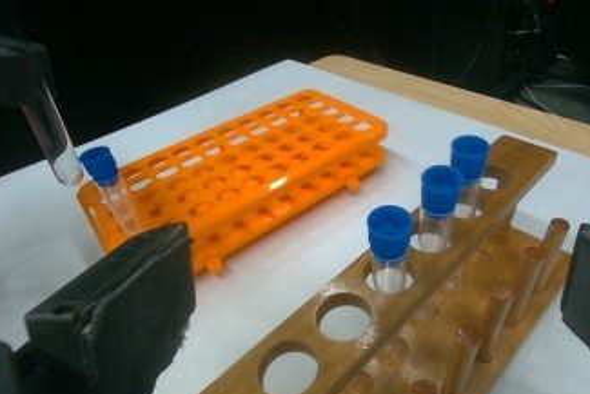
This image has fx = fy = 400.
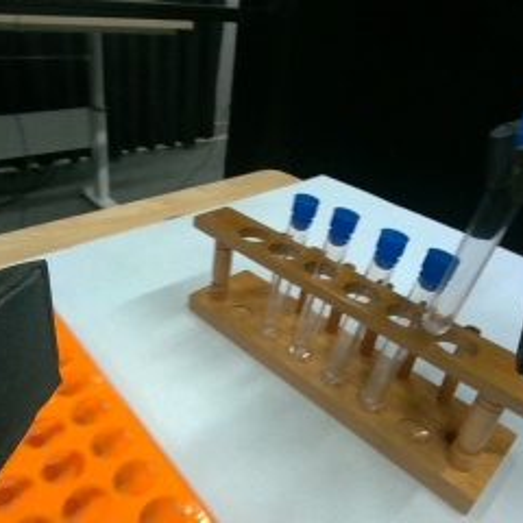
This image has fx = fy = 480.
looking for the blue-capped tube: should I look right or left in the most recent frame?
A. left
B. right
B. right
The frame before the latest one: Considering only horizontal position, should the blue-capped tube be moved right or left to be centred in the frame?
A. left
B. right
A. left
